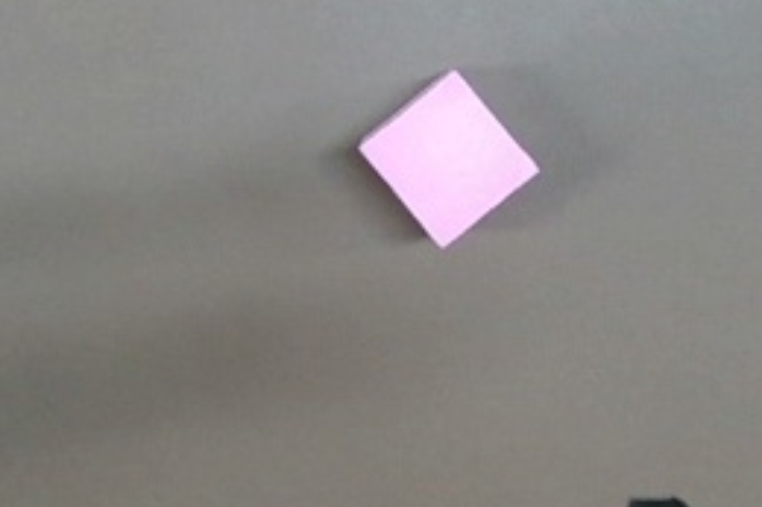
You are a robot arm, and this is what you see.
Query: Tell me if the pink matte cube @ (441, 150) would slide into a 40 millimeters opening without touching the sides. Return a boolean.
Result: false
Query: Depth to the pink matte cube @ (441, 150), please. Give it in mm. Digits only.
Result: 535
